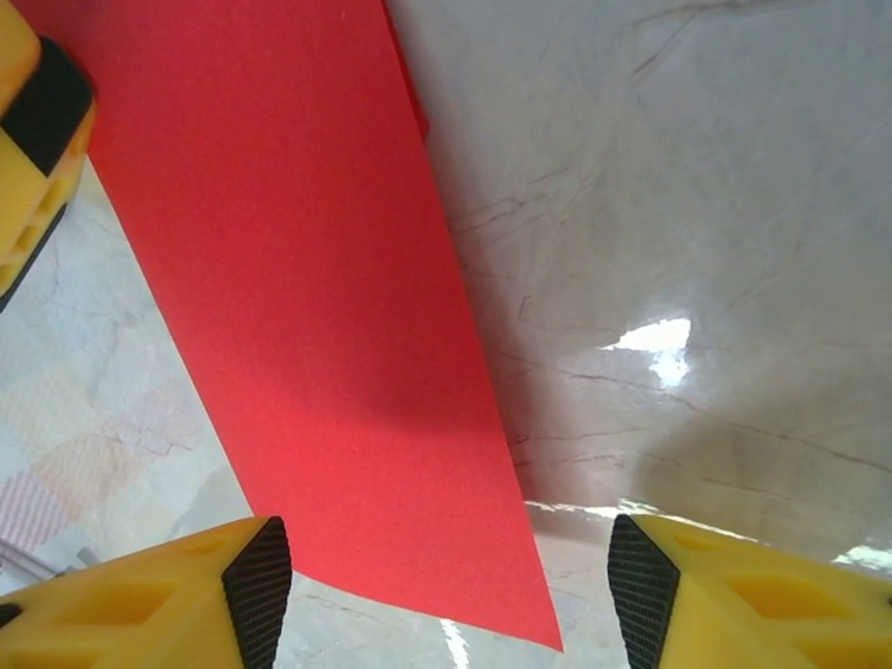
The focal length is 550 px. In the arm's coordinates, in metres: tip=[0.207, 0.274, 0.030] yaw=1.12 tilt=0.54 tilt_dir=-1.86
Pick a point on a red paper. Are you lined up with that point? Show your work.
Red paper: pixel (258, 152)
Spot straight below the gripper: (498, 470)
Offset right in the picture ≈ -0.051 m
Offset up in the picture ≈ 0.055 m
Picture right, in the arm's axes = (cos(yaw), sin(yaw)) = (cos(1.12), sin(1.12)) = (0.436, 0.900)
Picture up, in the arm's axes = (-sin(yaw), cos(yaw)) = (-0.900, 0.436)
Move = offset right × picture right + offset up × picture up = -0.051 × (0.436, 0.900) + 0.055 × (-0.900, 0.436) = (-0.072, -0.022) m
New position = tip + move = (0.207, 0.274) + (-0.072, -0.022) = (0.135, 0.252) m
Length of the move = √((-0.072)² + (-0.022)²) = 0.075 m
Lined up (within 0.02 m)? 0.075 ≥ 0.02, so no
